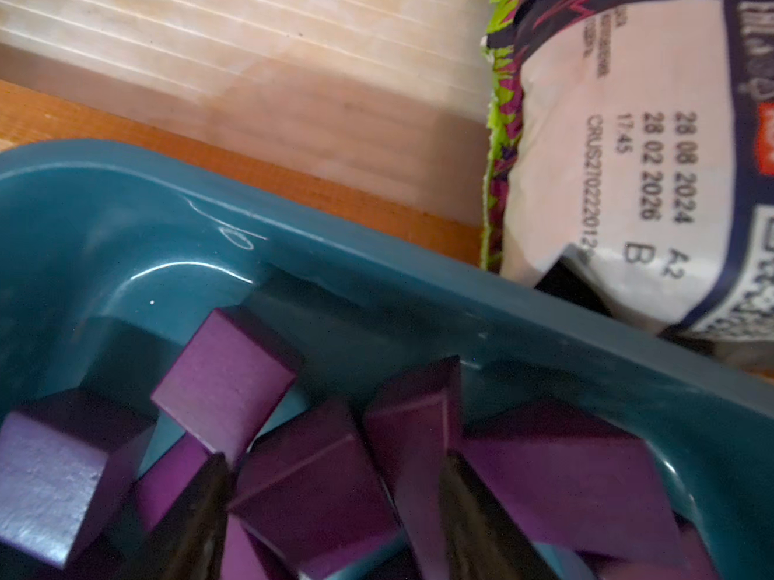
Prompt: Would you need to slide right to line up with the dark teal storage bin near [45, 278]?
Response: No

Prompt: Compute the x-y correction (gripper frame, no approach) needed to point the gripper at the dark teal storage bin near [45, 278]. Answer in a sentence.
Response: Aligning the claw with the dark teal storage bin near [45, 278] in the gripper's own frame takes 80 mm to the left and 33 mm up.

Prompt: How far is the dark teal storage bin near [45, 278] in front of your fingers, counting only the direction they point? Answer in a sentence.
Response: Moving straight along its axis, the tool tip reaches the level of the dark teal storage bin near [45, 278] after 31 mm.

